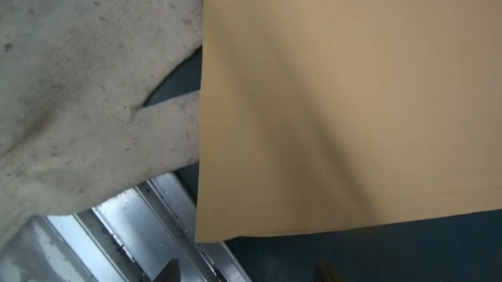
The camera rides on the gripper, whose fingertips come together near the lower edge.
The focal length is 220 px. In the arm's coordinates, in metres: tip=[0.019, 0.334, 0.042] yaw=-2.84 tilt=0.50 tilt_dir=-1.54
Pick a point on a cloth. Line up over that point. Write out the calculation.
Cloth: at (54, 38)
Where the gripper would land: (234, 241)
Gap right in the picture ≈ -0.081 m
Gap up in the picture ≈ 0.094 m
Picture right, in the arm's axes = (cos(yaw), sin(yaw)) = (cos(-2.84), sin(-2.84)) = (-0.955, -0.297)
Picture up, in the arm's axes = (-sin(yaw), cos(yaw)) = (0.297, -0.955)
Move = gap right * picture right + gap up * picture up = -0.081 * (-0.955, -0.297) + 0.094 * (0.297, -0.955) = (0.105, -0.066) m
New position = tip + move = (0.019, 0.334) + (0.105, -0.066) = (0.124, 0.268) m
Distance to move = sqrt(0.105^2 + (-0.066)^2) = 0.124 m
Lined up to begin with (within 0.02 m)? 0.124 >= 0.02, so no
